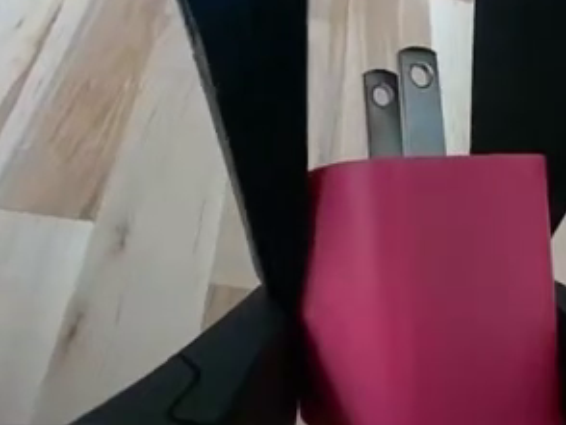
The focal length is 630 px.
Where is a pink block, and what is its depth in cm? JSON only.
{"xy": [428, 297], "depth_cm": 7.9}
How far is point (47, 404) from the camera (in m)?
0.196
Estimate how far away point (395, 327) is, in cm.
7.8
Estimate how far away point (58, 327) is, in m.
0.211
